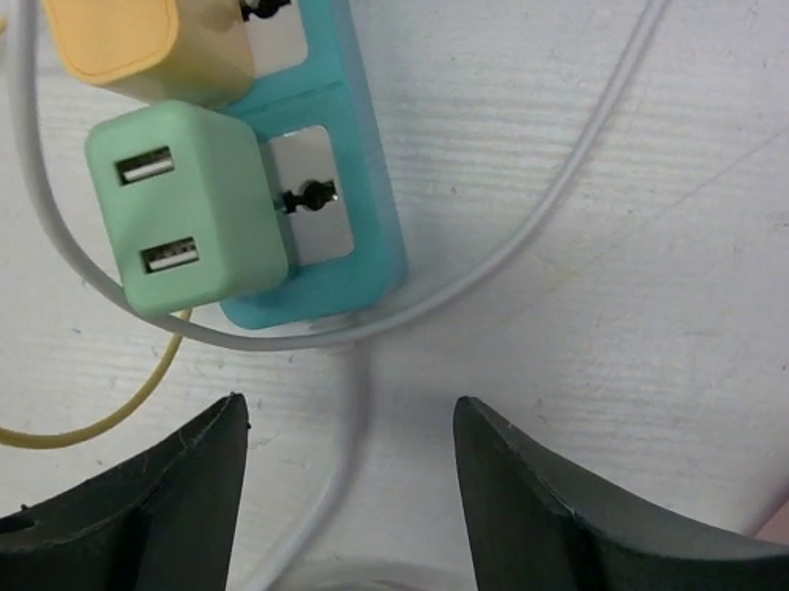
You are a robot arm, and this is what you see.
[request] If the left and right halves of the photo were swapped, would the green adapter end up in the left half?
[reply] no
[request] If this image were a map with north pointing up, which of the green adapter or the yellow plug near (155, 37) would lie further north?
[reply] the yellow plug
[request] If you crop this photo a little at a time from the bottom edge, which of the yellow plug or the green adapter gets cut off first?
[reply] the green adapter
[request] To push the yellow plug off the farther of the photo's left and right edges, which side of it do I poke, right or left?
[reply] left
